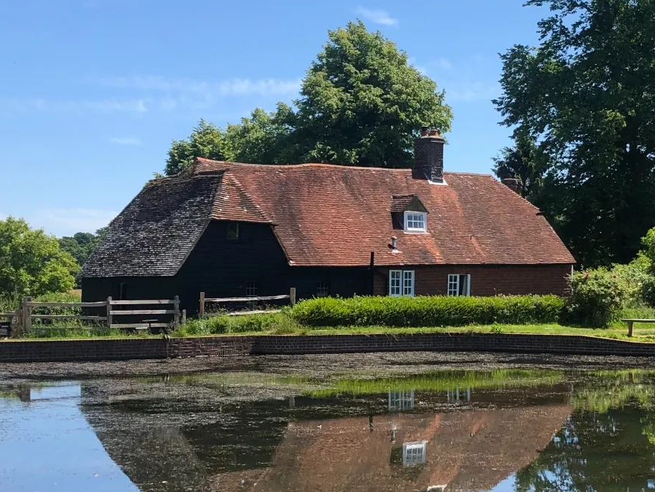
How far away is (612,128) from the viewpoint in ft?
133

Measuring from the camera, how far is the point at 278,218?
122 ft

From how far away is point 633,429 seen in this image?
1495 cm

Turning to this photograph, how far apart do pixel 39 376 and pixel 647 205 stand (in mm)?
28406

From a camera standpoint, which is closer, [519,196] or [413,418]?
[413,418]

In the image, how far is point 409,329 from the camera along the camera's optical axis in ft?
108

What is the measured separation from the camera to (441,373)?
24465 mm

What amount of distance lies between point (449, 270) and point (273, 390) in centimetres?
1880

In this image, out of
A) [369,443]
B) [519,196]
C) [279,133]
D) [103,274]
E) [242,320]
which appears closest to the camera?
[369,443]

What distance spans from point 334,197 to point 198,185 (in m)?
5.25

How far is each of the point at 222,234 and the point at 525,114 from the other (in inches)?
709

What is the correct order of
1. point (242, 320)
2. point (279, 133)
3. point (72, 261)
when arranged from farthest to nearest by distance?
1. point (72, 261)
2. point (279, 133)
3. point (242, 320)

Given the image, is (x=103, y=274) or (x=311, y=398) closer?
(x=311, y=398)

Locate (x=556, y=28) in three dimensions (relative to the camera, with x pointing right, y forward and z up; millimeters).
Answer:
(10885, 45067, 10314)

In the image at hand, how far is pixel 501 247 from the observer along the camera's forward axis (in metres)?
40.2

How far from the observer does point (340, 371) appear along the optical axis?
973 inches

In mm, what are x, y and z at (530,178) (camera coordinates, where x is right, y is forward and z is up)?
(12858, 60068, 4269)

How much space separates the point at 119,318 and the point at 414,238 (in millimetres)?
11858

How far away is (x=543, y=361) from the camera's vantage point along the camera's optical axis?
27321mm

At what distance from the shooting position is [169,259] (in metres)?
35.0

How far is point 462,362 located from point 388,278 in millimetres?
10757

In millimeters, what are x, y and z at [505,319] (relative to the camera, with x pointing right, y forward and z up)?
(6547, 34947, -2702)

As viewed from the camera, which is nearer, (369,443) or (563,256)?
(369,443)
